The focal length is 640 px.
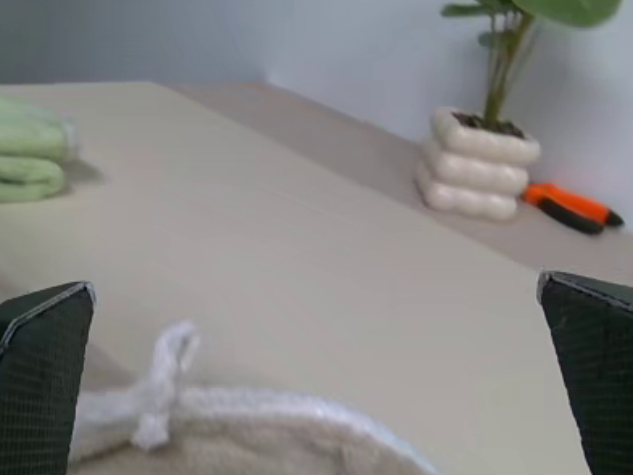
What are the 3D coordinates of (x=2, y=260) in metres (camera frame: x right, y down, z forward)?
(-0.174, 0.012, 0.341)

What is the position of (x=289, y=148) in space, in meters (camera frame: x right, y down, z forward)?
(-0.028, -0.090, 0.661)

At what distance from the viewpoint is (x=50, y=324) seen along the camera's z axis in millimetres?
82

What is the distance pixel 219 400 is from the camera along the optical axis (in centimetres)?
25.9

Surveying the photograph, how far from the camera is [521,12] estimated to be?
565 mm

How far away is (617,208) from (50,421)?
672 millimetres

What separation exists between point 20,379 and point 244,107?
2.380 ft

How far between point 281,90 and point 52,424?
821 millimetres

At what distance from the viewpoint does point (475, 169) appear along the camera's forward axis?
589 mm

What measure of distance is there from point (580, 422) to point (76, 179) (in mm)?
442

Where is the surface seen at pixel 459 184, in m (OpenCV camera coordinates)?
(0.128, -0.047, 0.594)

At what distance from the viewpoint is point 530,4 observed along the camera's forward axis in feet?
1.719

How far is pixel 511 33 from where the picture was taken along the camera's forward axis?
22.98 inches

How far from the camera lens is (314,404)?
27.1 centimetres

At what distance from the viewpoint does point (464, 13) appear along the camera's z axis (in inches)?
22.31

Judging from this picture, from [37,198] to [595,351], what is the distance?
412mm

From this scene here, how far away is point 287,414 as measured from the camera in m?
0.260
